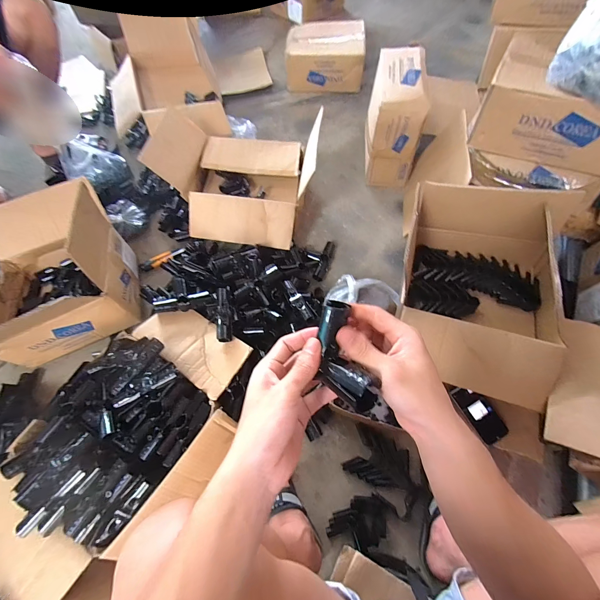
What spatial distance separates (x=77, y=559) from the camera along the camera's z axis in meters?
0.502

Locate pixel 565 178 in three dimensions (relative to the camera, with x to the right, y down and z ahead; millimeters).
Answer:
(632, -291, 690)

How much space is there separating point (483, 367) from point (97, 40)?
2.039 meters

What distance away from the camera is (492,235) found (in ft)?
2.550

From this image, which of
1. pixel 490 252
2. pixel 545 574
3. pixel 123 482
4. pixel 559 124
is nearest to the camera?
pixel 545 574

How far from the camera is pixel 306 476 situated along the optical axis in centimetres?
66.5

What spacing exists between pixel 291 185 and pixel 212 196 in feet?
0.854

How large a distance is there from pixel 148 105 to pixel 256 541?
137.1cm

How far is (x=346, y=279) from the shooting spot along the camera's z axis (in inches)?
29.49

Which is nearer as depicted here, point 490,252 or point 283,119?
point 490,252

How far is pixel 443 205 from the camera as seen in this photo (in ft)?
2.618

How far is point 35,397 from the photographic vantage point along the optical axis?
737mm

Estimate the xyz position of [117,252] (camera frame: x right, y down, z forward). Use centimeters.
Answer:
(-50.2, -13.0, 79.6)

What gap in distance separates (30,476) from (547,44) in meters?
1.442

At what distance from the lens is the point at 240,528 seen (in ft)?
0.747

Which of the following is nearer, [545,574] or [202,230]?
[545,574]

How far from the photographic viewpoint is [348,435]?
0.703 meters

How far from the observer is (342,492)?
2.144 ft

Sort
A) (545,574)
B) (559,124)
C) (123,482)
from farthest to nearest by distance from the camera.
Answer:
1. (559,124)
2. (123,482)
3. (545,574)

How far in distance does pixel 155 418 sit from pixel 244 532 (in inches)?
16.63

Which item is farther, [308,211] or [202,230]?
[308,211]

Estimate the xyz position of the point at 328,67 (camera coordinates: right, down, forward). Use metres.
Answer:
(0.123, -1.010, 1.258)

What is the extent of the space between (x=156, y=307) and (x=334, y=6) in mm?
1949
